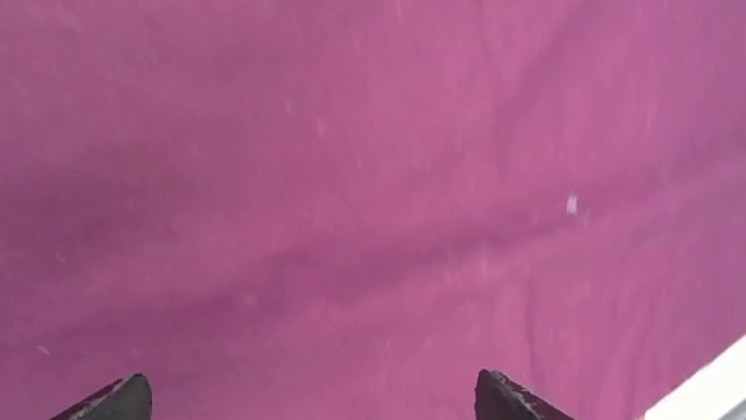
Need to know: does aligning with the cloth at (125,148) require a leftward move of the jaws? Yes
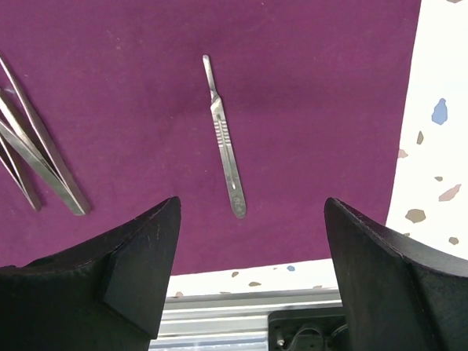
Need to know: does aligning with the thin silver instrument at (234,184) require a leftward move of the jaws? Yes
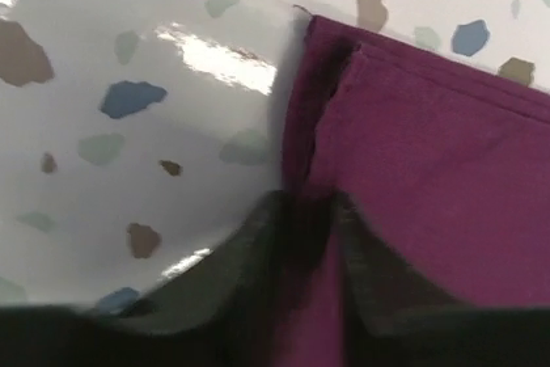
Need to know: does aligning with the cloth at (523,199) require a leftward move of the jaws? No
